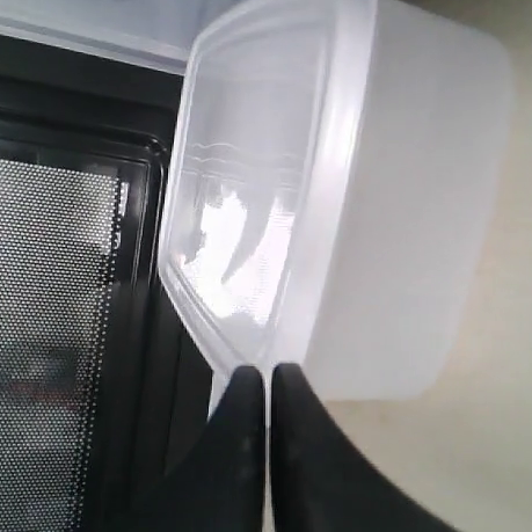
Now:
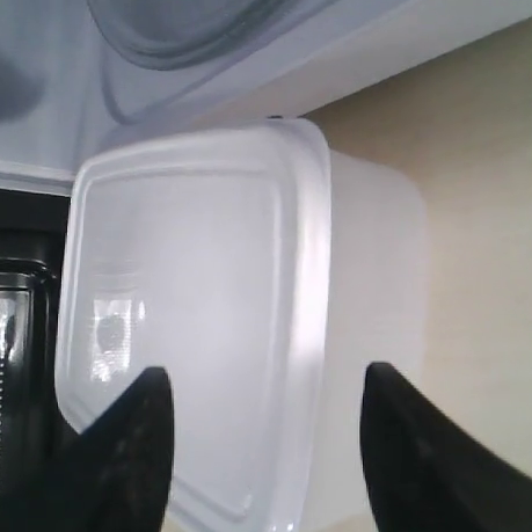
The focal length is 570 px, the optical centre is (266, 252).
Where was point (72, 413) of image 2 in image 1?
[167, 278]
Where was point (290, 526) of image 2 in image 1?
hidden
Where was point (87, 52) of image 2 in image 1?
out of view
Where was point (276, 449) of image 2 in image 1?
[280, 308]
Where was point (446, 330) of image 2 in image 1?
[508, 229]
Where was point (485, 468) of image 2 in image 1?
on the gripper
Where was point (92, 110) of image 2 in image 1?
out of view
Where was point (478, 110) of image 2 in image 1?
out of view
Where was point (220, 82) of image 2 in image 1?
out of view
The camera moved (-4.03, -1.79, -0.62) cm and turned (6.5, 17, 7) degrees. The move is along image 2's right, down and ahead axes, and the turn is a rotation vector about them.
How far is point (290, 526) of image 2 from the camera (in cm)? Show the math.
In image 1: hidden, so can't triangulate
Estimated depth ≈ 15.2 cm
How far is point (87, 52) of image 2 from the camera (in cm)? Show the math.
In image 1: out of view, so can't triangulate
Estimated depth ≈ 30.6 cm
